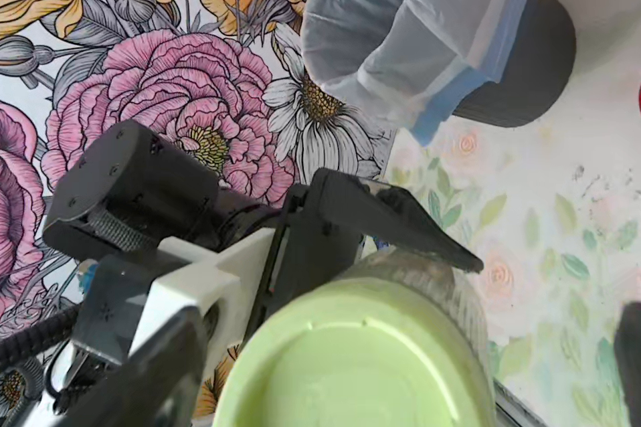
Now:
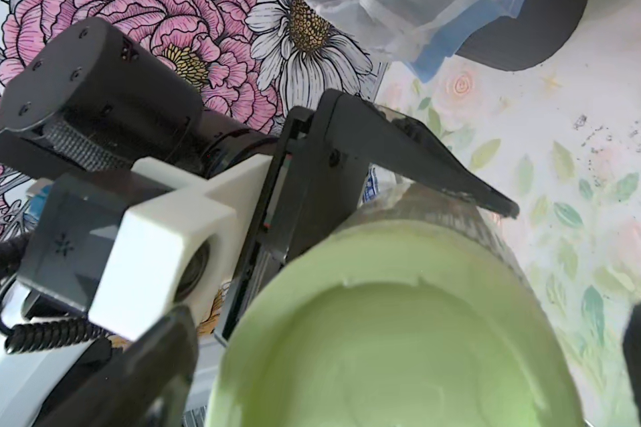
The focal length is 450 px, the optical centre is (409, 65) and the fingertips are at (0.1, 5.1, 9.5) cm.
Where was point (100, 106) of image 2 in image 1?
[133, 195]
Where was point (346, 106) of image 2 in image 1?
[333, 183]
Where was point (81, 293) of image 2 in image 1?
[119, 350]
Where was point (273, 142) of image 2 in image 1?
[277, 216]
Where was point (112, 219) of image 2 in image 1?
[142, 289]
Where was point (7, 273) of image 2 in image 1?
[44, 347]
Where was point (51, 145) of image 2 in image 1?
[94, 231]
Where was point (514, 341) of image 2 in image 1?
[435, 366]
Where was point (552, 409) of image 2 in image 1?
[461, 418]
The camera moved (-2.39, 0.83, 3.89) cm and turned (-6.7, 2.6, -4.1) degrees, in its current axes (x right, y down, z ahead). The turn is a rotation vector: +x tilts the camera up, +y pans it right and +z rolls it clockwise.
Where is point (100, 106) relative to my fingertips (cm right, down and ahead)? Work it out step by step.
In image 1: (133, 195)
Lens distortion: small, but non-square pixels can throw off triangulation
Depth ≈ 18.9 cm
Right of the camera = (x - centre x) × depth / focal length = (100 - 409) × 18.9 / 450 = -13.0 cm
Down from the camera = (y - centre y) × depth / focal length = (106 - 65) × 18.9 / 450 = 1.7 cm
Offset = (right, down, depth) - fingertips = (-13.0, 1.7, 18.9) - (0.1, 5.1, 9.5) = (-13.1, -3.4, 9.4) cm
Is that point where the fingertips would close? no
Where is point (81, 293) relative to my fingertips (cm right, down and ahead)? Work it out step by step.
In image 1: (119, 350)
Lens distortion: small, but non-square pixels can throw off triangulation
Depth ≈ 12.2 cm
Right of the camera ≈ -8.9 cm
Down from the camera ≈ 5.7 cm
Offset = (right, down, depth) - fingertips = (-8.9, 5.7, 12.2) - (0.1, 5.1, 9.5) = (-9.0, 0.6, 2.7) cm
Is that point where the fingertips would close? no
